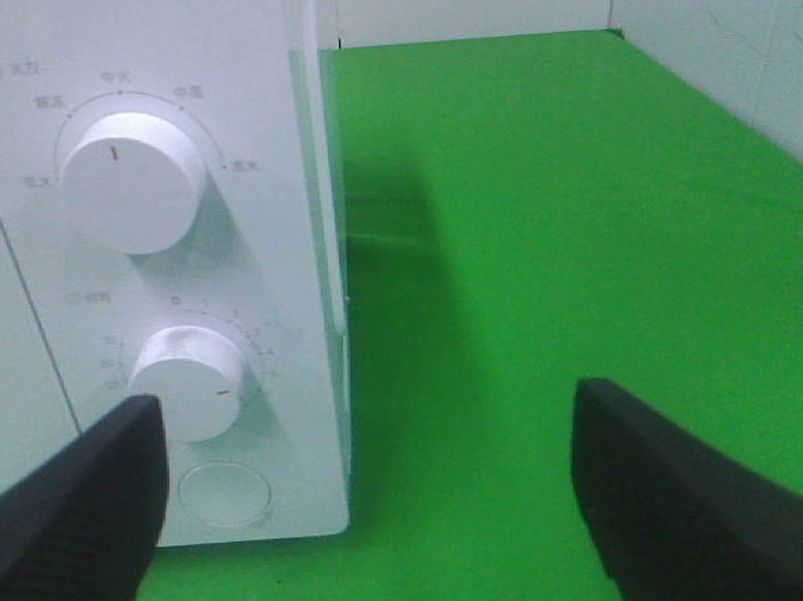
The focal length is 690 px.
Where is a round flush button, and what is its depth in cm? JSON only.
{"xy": [227, 493], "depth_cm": 26.6}
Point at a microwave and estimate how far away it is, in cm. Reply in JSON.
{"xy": [128, 200], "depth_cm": 18.9}
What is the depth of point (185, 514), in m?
0.27
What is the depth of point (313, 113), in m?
0.22
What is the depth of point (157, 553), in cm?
29.7
